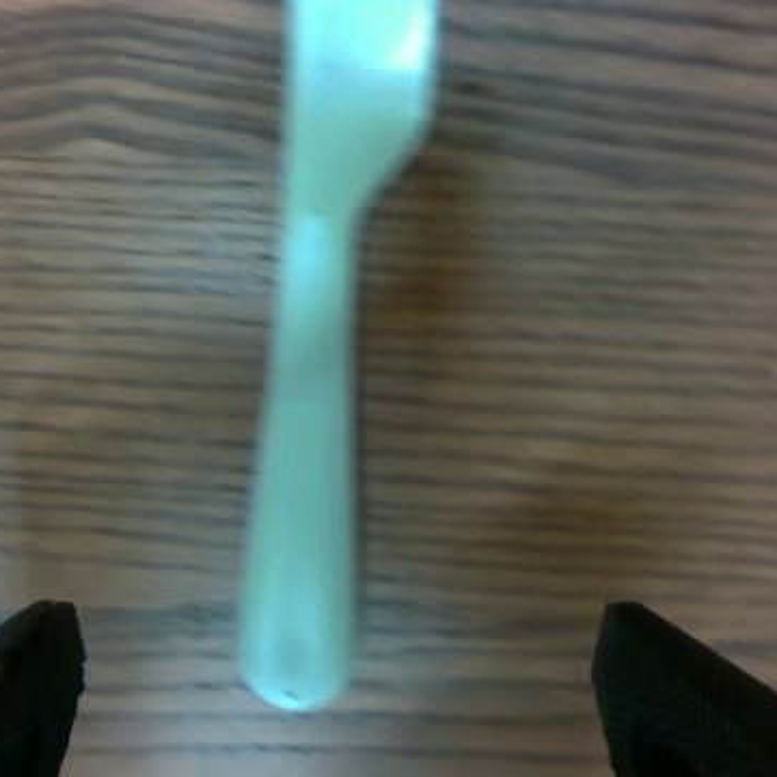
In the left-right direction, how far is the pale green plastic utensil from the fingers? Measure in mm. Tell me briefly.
5 mm to the right, roughly.
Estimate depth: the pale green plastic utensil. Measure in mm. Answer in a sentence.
I'd estimate 108 mm.
